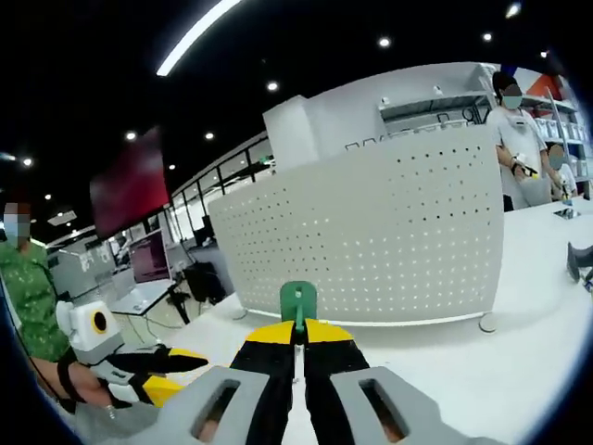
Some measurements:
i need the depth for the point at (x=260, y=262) Maybe 49.9 cm.
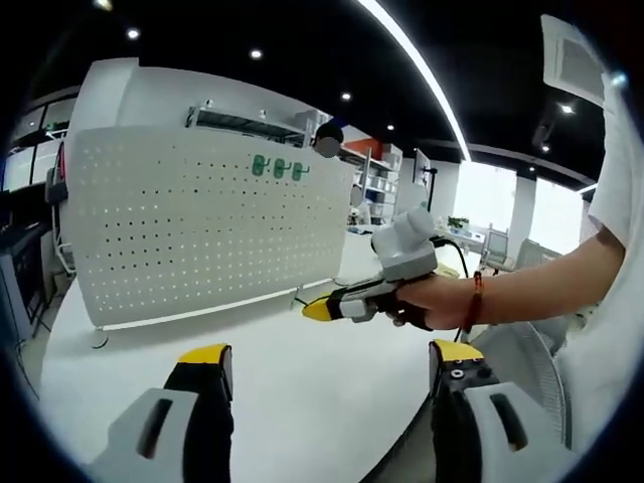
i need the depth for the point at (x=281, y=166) Maybe 44.3 cm.
